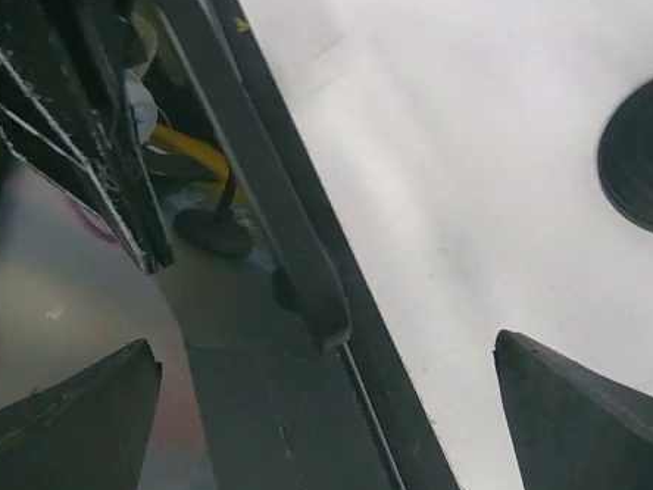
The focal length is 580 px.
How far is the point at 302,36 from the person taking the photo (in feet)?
1.875

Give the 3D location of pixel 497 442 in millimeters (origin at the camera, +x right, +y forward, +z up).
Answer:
(100, 325, -115)

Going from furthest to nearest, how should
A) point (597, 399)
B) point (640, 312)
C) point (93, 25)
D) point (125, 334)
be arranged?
point (125, 334)
point (640, 312)
point (93, 25)
point (597, 399)

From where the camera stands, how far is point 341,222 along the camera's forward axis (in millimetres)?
452

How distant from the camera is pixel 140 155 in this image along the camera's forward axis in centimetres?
18.3

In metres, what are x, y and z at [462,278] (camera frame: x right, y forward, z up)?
(0.090, 0.379, -0.023)

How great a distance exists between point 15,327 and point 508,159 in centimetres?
53.6

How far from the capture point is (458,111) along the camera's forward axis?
43.9 cm

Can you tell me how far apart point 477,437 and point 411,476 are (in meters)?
0.048

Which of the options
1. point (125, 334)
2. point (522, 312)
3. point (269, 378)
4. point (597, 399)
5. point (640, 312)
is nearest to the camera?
point (597, 399)

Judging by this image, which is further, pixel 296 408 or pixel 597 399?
pixel 296 408

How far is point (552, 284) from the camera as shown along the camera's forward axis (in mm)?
348

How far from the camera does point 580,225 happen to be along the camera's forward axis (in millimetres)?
354

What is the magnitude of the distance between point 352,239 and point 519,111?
15.1 centimetres

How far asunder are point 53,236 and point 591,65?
0.566 m

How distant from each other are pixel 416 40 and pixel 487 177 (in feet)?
0.516

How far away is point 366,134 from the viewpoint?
0.476 meters

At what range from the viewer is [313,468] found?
372mm

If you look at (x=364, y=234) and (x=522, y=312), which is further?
(x=364, y=234)

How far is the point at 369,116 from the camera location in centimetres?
48.2

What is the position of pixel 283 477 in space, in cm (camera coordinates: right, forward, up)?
(-3.0, 38.0, -15.8)

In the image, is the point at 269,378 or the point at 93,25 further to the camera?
the point at 269,378

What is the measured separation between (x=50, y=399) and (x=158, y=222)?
0.305ft
